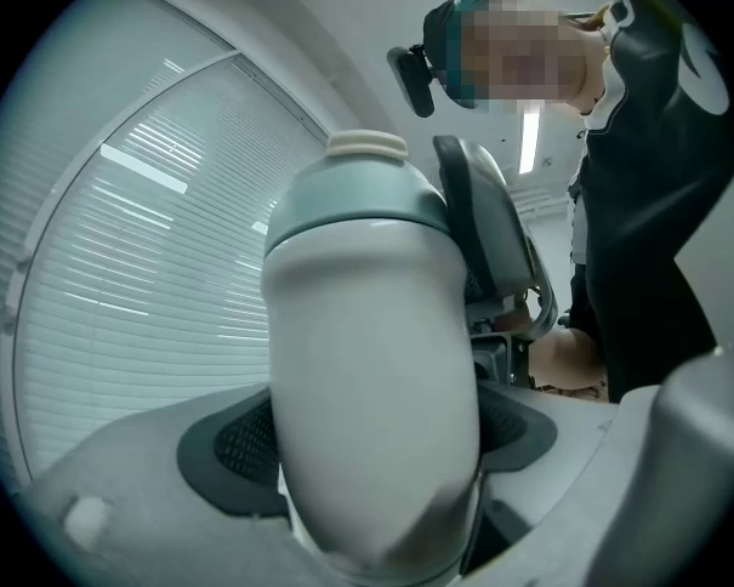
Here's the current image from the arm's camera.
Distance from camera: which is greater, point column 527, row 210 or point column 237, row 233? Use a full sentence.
In terms of distance to the camera, between point column 527, row 210 and point column 237, row 233 the larger belongs to point column 527, row 210.

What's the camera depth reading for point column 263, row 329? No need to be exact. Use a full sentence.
As far as I can tell, point column 263, row 329 is 449 mm from the camera.

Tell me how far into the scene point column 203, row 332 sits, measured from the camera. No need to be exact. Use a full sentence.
In this image, the depth of point column 203, row 332 is roughly 316 mm.

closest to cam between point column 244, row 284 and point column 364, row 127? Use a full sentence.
Between point column 244, row 284 and point column 364, row 127, the lens is nearest to point column 244, row 284.

